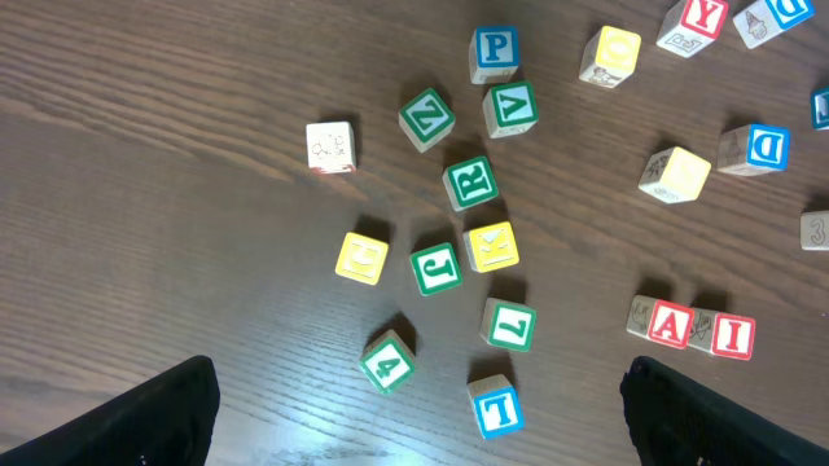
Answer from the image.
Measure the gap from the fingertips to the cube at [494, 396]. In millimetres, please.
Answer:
The cube at [494, 396] is located 216 millimetres from the end effector's fingertips.
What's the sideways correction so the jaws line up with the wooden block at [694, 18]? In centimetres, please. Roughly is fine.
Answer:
I need to move sideways to line up with the wooden block at [694, 18], and the move is 20 centimetres right.
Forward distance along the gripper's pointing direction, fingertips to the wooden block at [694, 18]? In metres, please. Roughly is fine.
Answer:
Looking down the gripper's axis, the fingertips are behind the wooden block at [694, 18] by 0.27 metres.
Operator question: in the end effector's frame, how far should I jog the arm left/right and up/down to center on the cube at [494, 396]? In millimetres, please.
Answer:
To line the gripper up with the cube at [494, 396] in its own frame, it should move 53 millimetres right and 156 millimetres down.
